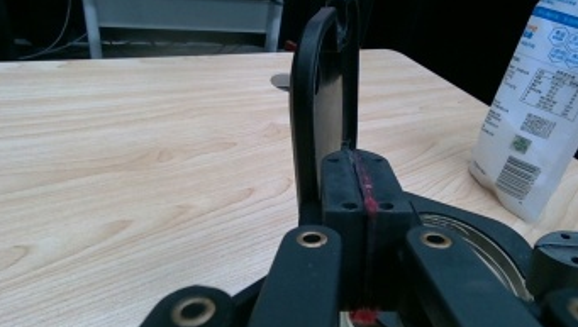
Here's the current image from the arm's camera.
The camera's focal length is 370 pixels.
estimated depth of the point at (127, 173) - 27 cm.
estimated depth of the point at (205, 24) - 160 cm.
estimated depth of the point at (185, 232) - 23 cm.
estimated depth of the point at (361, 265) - 8 cm.
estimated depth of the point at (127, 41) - 157 cm.
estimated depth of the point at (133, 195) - 25 cm.
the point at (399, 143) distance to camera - 36 cm.
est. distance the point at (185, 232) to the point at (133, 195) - 5 cm.
